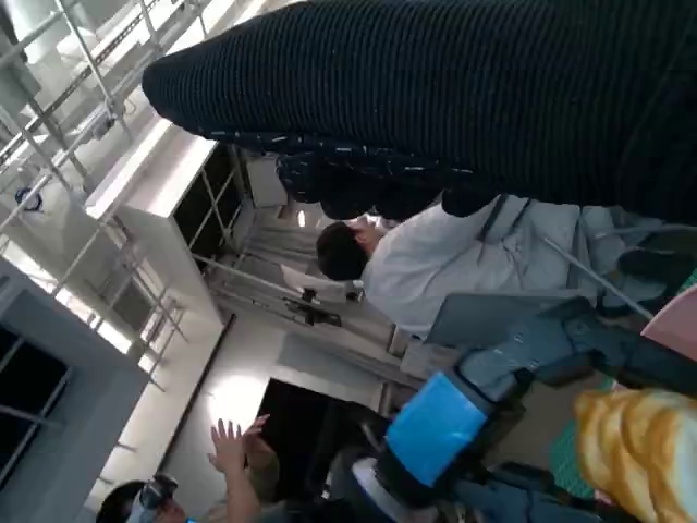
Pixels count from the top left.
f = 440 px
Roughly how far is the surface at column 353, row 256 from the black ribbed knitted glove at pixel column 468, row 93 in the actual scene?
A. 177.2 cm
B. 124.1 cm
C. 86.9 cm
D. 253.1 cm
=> B
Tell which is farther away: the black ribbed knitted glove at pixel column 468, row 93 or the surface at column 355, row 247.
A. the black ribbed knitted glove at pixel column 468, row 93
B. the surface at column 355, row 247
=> B
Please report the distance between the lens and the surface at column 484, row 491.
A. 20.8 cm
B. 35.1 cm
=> A
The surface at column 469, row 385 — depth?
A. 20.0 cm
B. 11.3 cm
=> A
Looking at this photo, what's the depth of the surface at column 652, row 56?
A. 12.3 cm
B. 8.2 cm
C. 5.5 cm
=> B
